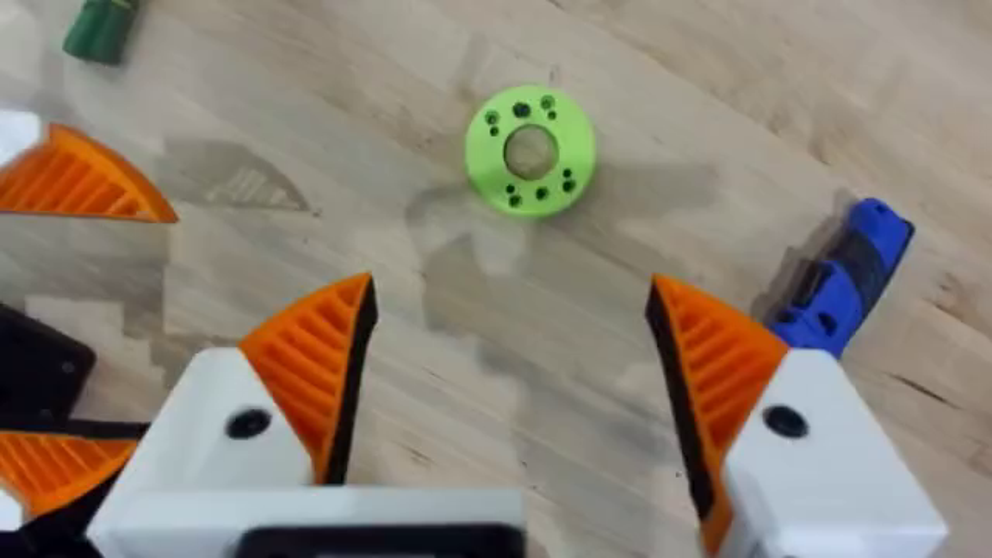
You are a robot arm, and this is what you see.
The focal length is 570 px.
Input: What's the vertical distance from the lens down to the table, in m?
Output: The camera is at 0.415 m.
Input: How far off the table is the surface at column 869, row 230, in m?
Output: It's 0.029 m up.
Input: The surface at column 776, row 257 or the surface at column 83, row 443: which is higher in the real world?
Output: It's the surface at column 83, row 443.
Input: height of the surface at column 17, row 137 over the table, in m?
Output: Its height is 0.176 m.
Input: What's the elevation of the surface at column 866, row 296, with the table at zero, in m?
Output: It's 0.034 m up.
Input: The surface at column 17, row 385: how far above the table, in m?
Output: It's 0.017 m up.
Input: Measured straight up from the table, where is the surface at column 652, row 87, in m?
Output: It's 0.000 m up.
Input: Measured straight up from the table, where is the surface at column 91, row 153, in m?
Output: Its height is 0.167 m.
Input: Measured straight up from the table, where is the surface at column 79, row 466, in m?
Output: It's 0.180 m up.
